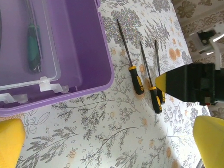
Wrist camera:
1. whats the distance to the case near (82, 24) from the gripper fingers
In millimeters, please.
200 millimetres
